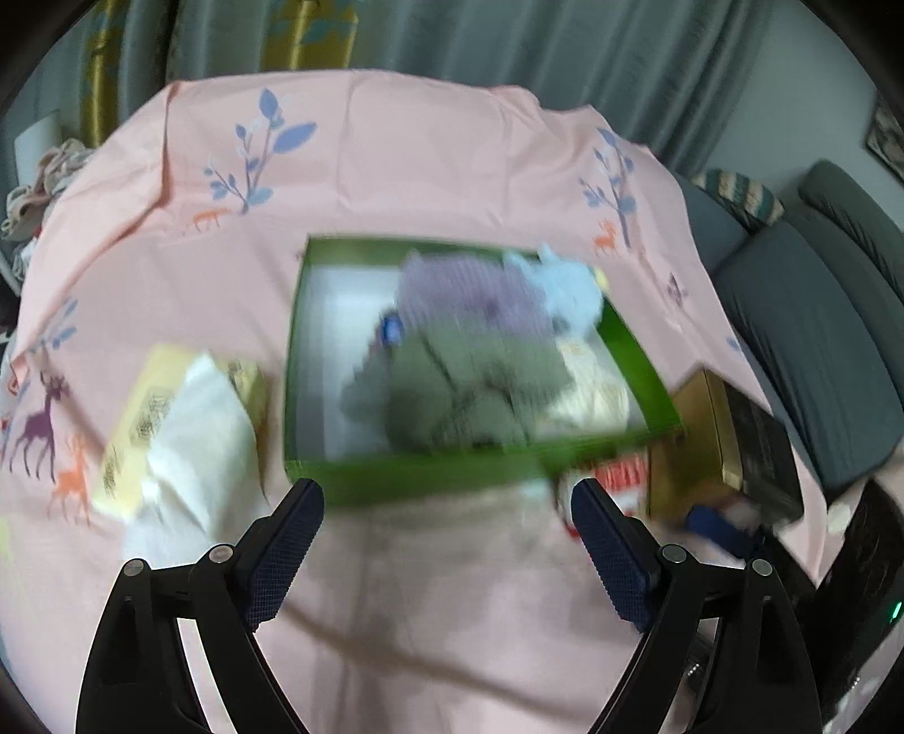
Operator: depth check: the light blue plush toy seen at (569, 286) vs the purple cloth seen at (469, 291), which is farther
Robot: The light blue plush toy
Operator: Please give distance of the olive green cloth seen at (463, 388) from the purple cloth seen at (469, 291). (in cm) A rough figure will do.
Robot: 6 cm
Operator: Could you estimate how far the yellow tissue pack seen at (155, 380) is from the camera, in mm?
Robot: 157 mm
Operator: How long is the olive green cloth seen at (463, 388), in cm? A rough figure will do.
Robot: 9 cm
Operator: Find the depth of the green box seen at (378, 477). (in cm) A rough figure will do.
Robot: 16 cm
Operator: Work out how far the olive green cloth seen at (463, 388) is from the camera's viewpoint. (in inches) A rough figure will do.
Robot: 7 in
